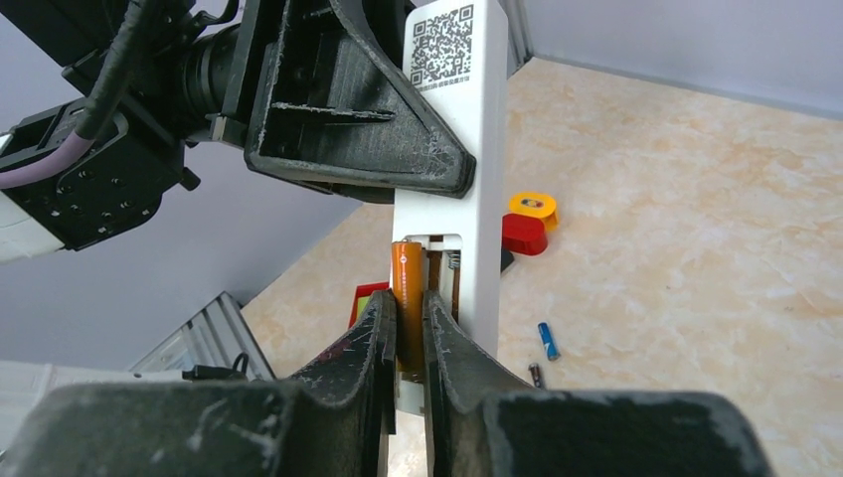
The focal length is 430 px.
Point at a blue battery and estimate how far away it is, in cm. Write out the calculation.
Pixel: (548, 341)
Edge pixels: (542, 322), (554, 358)
Span in pixels = √((554 - 542)² + (358 - 322)²) = 38 px
True span ≈ 4.2 cm
Depth = focal length · true span / span in pixels = 430 · 4.2 / 38 = 47.5 cm
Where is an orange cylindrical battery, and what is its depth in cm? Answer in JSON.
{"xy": [406, 283], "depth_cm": 13.6}
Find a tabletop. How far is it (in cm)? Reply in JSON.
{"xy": [696, 249], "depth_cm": 47.2}
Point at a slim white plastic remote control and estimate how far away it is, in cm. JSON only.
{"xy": [448, 212], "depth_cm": 14.2}
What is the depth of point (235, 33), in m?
0.20
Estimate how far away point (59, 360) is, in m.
0.61
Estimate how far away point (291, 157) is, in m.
0.17
